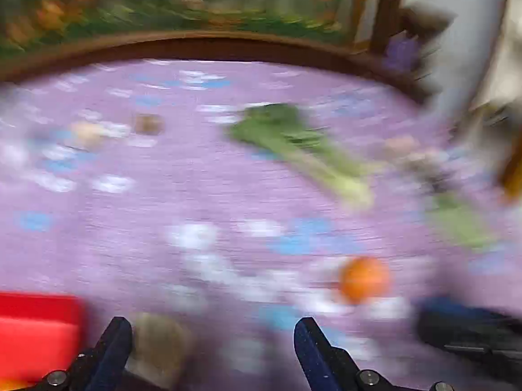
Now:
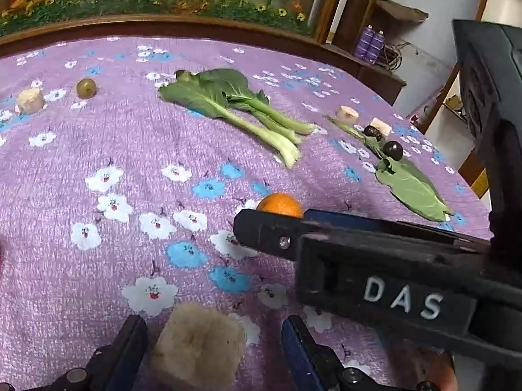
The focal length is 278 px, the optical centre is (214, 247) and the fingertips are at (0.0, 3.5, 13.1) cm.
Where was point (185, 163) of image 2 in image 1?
[268, 216]
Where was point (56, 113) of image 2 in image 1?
[124, 153]
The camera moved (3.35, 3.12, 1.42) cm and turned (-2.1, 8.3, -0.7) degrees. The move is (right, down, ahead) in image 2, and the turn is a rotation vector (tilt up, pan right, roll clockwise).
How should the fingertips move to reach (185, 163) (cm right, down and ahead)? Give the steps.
Same point in image 1: (268, 216)
Lens distortion: small
Corrected for the turn = (268, 216) rotated by (2.1, -8.3, 0.7) degrees = (228, 207)
Parallax in y = 207 - 163 = 44 px
Pixels from centre = 207 - 247 = -40 px
Depth = (focal length * move down - pixels from centre * move ahead) / parallax = (278 * 3.12 - (-40) * 1.42) / 44 = (867.36 - (-56.8)) / 44 = 924.16 / 44 = 21.0 cm
Right of the camera: about -2.3 cm
Down from the camera: about -6.6 cm
Offset = (right, down, depth) - fingertips = (-2.3, -6.6, 21.0) - (0.0, 3.5, 13.1) = (-2.3, -10.1, 7.9) cm
Is that point where the fingertips would close? no
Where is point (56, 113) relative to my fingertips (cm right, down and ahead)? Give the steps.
Same point in image 1: (124, 153)
Lens distortion: too large to triangulate
Depth by eye: about 22.6 cm
Right of the camera: about -16.1 cm
Down from the camera: about -13.7 cm
Offset = (right, down, depth) - fingertips = (-16.1, -13.7, 22.6) - (0.0, 3.5, 13.1) = (-16.1, -17.2, 9.5) cm
Is that point where the fingertips would close? no
